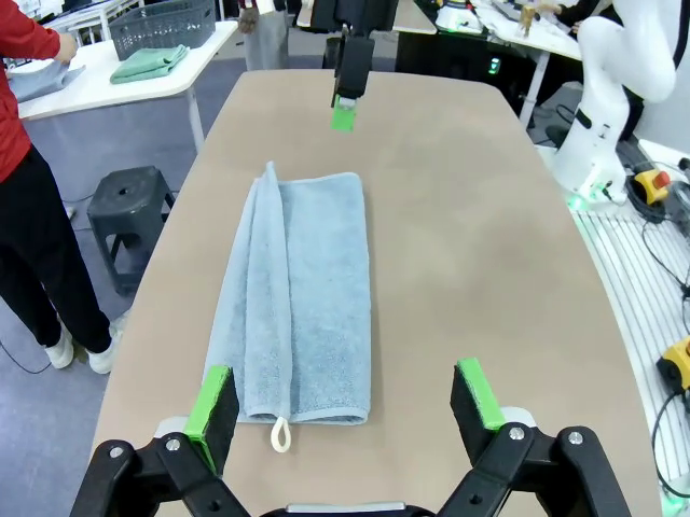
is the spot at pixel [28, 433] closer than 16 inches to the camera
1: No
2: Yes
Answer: 1
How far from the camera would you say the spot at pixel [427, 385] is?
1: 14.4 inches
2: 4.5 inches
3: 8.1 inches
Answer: 1
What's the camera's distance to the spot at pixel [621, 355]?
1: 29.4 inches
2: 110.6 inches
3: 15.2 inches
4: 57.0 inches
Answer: 3
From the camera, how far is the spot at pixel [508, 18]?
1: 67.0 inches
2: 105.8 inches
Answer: 1
